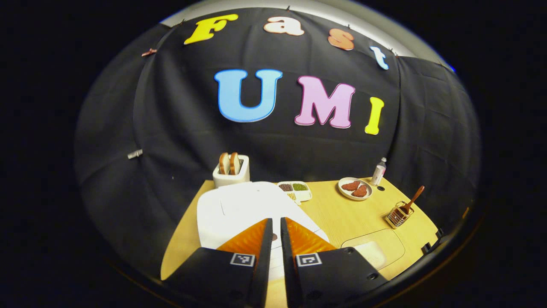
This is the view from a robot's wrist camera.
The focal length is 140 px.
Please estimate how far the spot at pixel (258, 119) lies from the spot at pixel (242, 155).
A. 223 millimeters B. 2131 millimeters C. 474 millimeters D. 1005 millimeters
A.
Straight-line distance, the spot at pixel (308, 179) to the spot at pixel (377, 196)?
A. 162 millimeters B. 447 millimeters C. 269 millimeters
B.
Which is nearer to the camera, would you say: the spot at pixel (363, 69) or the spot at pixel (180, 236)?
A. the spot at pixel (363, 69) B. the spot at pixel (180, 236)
B.
